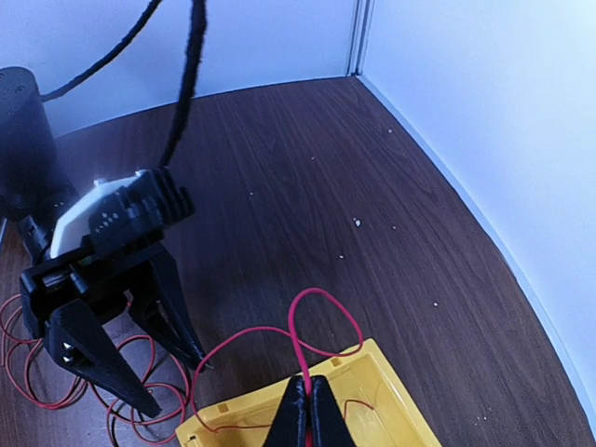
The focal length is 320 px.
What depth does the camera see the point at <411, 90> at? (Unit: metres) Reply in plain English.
Looks like 0.528 meters.
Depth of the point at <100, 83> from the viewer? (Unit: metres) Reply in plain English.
Somewhere near 0.488 meters.
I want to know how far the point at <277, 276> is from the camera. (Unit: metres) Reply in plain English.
Around 0.342 meters.
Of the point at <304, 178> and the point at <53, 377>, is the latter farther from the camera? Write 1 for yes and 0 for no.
0
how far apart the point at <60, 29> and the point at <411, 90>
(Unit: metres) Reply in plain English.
About 0.657 meters apart.
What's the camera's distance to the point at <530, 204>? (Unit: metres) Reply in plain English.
It's roughly 0.343 meters from the lens.
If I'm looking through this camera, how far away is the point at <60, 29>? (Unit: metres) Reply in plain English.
Close to 0.371 meters.
